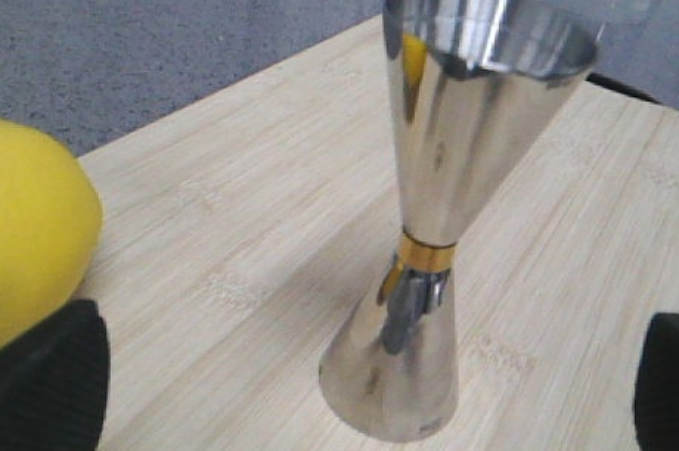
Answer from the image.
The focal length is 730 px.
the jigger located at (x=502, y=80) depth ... 14.1cm
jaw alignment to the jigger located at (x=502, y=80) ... 2.5cm right, then 3.5cm up
